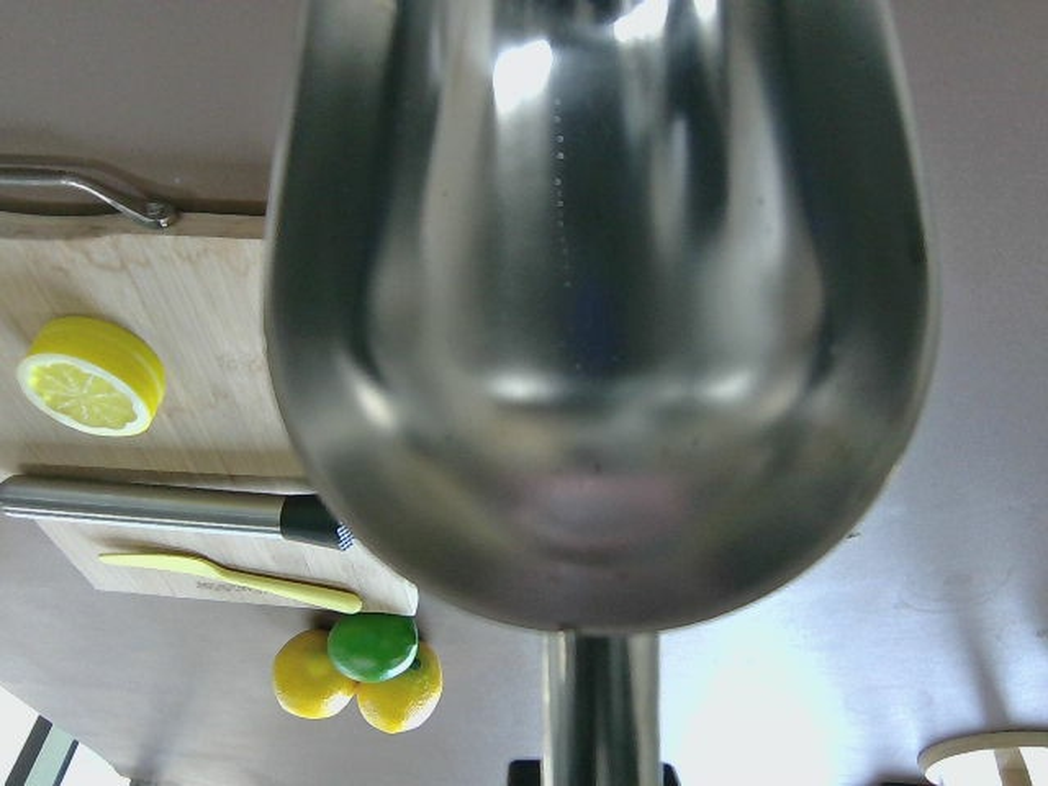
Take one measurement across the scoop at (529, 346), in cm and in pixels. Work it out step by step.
Physical size ≈ 14.6 cm
Edges: (269, 346), (932, 346)
Size in the image = 932 - 269 = 663 px
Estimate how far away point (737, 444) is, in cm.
14.5
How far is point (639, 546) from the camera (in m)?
0.137
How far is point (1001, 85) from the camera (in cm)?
24.3
